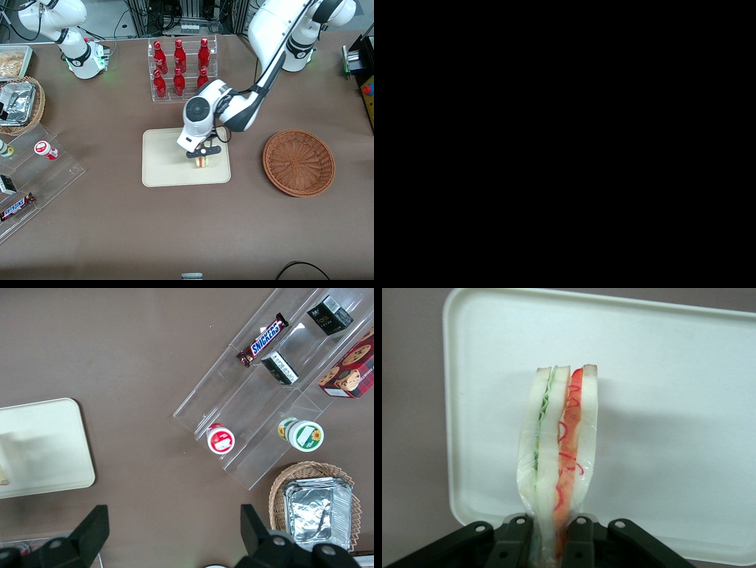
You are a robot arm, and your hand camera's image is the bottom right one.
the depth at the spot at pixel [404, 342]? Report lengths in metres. 0.228 m or so.
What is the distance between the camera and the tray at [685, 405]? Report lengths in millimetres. The tray at [685, 405] sits about 229 mm away.
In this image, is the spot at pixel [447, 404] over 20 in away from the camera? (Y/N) N.
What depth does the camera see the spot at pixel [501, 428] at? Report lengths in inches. About 9.7 in.
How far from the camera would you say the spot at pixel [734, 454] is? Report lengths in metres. It's roughly 0.241 m from the lens.
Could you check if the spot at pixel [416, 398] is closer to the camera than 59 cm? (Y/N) Y.
